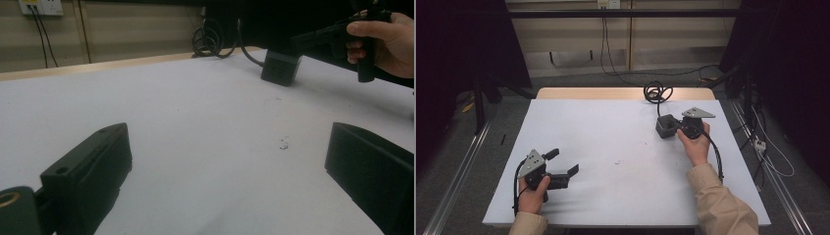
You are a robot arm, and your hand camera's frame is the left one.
Query: For my lab report, what is the width of the block at <280, 68>?
Result: A grasp on the block at <280, 68> requires a jaw opening of about 62 mm.
